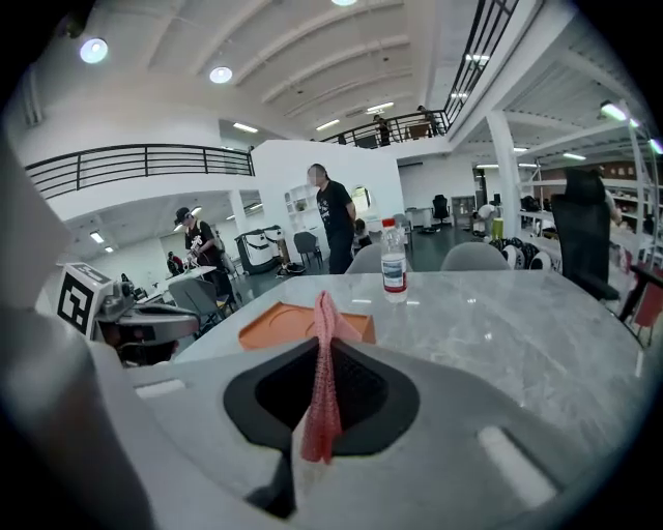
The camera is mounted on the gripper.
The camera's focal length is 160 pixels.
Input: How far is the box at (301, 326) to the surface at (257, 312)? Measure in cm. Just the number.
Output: 31
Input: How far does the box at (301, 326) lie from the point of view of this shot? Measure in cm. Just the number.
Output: 29
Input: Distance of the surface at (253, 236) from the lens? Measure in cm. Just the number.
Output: 353
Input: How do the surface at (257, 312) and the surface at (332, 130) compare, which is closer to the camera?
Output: surface at (257, 312)
